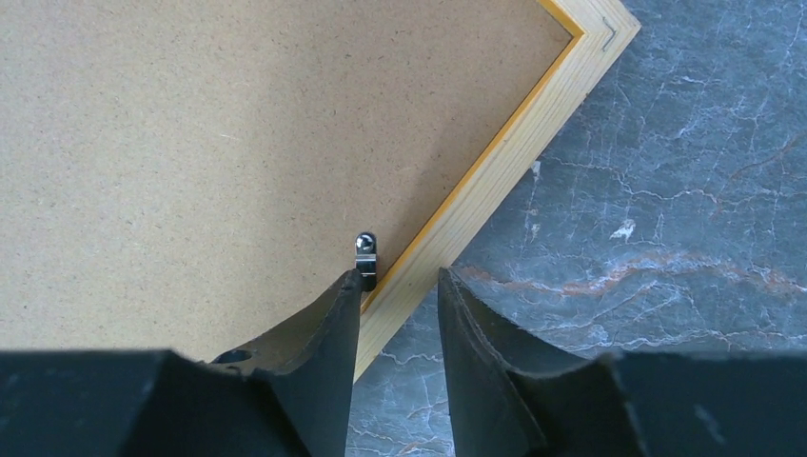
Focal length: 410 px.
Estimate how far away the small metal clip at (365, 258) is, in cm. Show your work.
Real span ≈ 2.3 cm
Edge pixels: (365, 232), (367, 291)
Apparent span = √((367 − 365)² + (291 − 232)²) = 59 px
Depth = focal length × real span / apparent span = 410 × 2.3 / 59 = 16.0 cm
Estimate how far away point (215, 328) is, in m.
0.166
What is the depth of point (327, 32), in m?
0.140
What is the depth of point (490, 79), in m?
0.147
